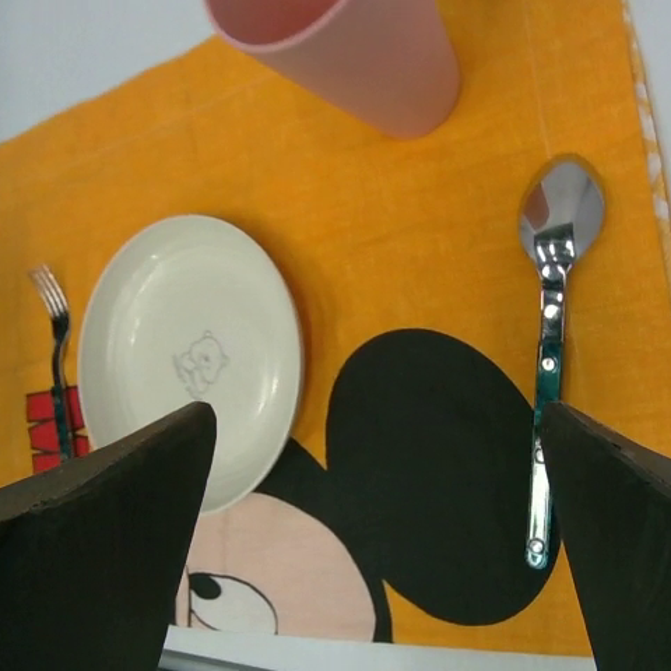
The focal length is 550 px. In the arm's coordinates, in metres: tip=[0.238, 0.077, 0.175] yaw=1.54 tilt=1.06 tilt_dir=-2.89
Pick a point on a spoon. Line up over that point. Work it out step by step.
Spoon: pixel (552, 322)
Spot straight below the gripper: (512, 411)
Offset right in the image: about 0.024 m
Offset up in the image: about 0.045 m
Image right, in the arm's axes = (cos(yaw), sin(yaw)) = (cos(1.54), sin(1.54)) = (0.031, 1.000)
Image up, in the arm's axes = (-sin(yaw), cos(yaw)) = (-1.000, 0.031)
Move = offset right * image right + offset up * image up = 0.024 * (0.031, 1.000) + 0.045 * (-1.000, 0.031) = (-0.044, 0.025) m
New position = tip + move = (0.238, 0.077) + (-0.044, 0.025) = (0.194, 0.102) m
Length of the move = sqrt((-0.044)^2 + 0.025^2) = 0.051 m
Already lined up (within 0.02 m)? 0.051 >= 0.02, so no
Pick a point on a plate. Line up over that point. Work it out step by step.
Plate: pixel (188, 357)
Spot straight below the gripper: (512, 411)
Offset right in the image: about -0.227 m
Offset up in the image: about 0.037 m
Image right, in the arm's axes = (cos(yaw), sin(yaw)) = (cos(1.54), sin(1.54)) = (0.031, 1.000)
Image up, in the arm's axes = (-sin(yaw), cos(yaw)) = (-1.000, 0.031)
Move = offset right * image right + offset up * image up = -0.227 * (0.031, 1.000) + 0.037 * (-1.000, 0.031) = (-0.044, -0.226) m
New position = tip + move = (0.238, 0.077) + (-0.044, -0.226) = (0.194, -0.149) m
Length of the move = sqrt((-0.044)^2 + (-0.226)^2) = 0.230 m
Already lined up (within 0.02 m)? 0.230 >= 0.02, so no
